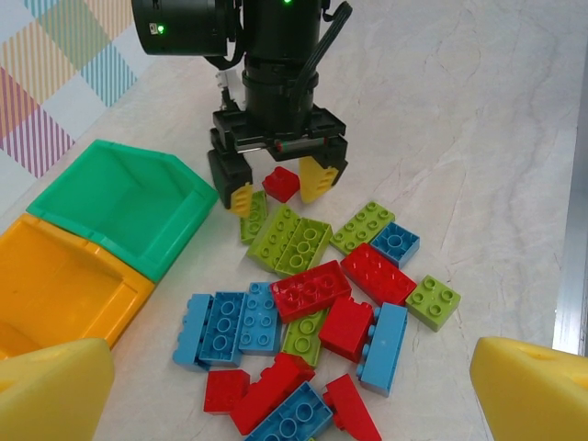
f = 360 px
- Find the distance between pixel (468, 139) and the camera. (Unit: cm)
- 40.4 cm
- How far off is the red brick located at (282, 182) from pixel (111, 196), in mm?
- 243 mm
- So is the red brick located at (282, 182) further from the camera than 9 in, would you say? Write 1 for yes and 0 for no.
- 1
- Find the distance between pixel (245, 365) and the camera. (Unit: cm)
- 32.0 cm
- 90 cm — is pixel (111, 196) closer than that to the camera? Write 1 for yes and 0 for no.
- 1
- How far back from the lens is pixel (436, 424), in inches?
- 10.2 in
